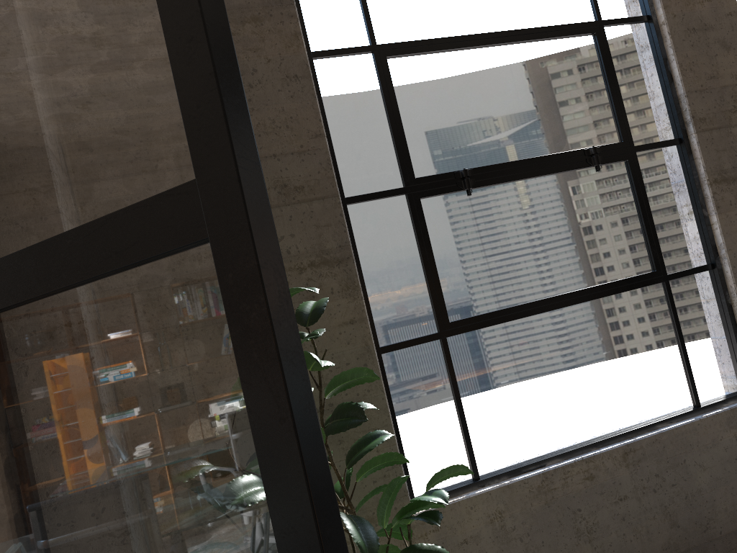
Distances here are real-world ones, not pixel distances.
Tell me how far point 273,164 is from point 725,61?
2.31 meters

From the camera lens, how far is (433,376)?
2.64m

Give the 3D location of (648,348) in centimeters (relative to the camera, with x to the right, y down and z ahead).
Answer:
(128, 33, 293)

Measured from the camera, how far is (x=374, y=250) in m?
2.63

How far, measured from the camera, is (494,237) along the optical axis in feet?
9.12

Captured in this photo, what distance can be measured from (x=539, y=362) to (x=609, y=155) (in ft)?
3.38

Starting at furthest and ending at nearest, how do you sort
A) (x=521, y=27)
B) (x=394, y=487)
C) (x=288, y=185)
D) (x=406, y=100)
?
(x=521, y=27) → (x=406, y=100) → (x=288, y=185) → (x=394, y=487)

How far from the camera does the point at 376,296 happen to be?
261 cm

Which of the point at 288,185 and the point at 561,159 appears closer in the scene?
the point at 288,185

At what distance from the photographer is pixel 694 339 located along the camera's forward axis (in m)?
3.00

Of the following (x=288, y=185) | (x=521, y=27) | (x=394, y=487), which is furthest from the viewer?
(x=521, y=27)

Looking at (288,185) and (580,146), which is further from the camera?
(580,146)

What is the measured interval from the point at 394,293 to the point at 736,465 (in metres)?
1.77

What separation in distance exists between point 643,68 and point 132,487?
318cm

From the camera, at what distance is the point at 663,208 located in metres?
3.03

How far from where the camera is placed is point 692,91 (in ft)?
10.1

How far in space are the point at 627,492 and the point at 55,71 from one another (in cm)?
279

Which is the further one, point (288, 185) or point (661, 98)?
point (661, 98)

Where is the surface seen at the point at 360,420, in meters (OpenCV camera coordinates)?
(-0.02, 0.37, 1.65)

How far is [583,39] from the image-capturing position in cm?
302

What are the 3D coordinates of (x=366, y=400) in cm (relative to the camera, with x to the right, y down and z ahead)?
(-1, 48, 247)

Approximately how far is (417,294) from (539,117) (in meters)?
1.02

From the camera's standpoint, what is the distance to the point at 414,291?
2.65 metres
